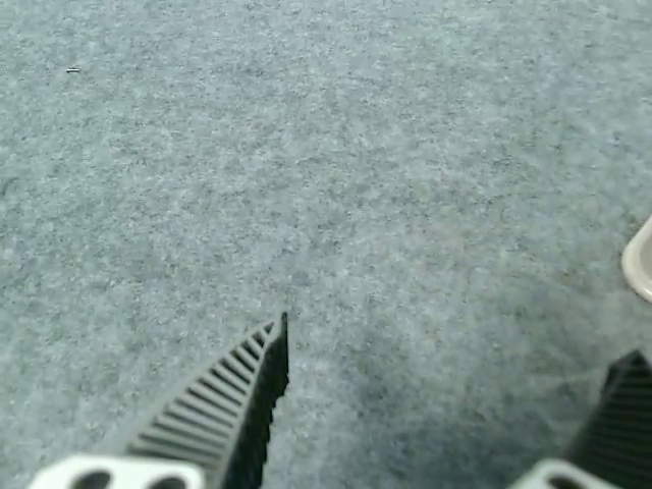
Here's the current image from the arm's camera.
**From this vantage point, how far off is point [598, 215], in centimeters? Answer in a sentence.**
The camera is 20.8 cm from point [598, 215].

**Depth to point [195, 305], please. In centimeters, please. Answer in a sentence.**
The camera is 20.4 cm from point [195, 305].

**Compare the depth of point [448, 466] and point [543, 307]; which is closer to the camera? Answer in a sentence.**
That's point [448, 466].

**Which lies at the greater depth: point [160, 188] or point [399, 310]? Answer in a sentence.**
That's point [160, 188].

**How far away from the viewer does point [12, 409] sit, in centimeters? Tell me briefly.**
Roughly 18.7 cm from the viewpoint.

